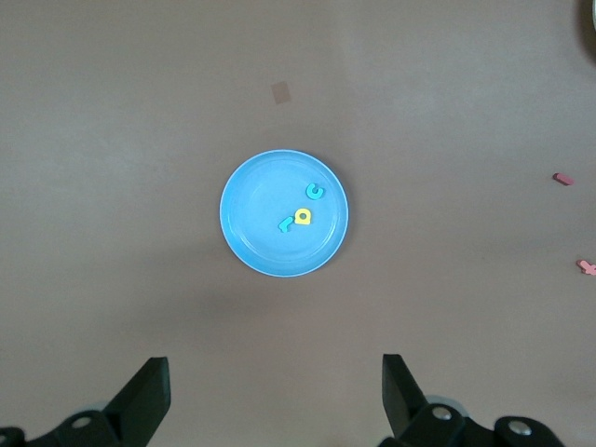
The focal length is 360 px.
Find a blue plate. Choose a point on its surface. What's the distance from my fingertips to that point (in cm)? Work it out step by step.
Where the fingertips would meet: pixel (278, 363), depth ≈ 16.4 cm
Blue plate: pixel (253, 216), depth ≈ 57.4 cm
Forward = object depth − fingertip depth = 57.4 − 16.4 = 41.0 cm
Right of the fingertips ≈ -6.4 cm
Down from the fingertips ≈ -8.0 cm
Distance = √(forward² + right² + down²) = √(41.0² + (-6.4)² + (-8.0)²) = 42.3 cm
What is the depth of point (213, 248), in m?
0.592
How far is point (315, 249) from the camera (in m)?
0.574
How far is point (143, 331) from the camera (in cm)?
62.5
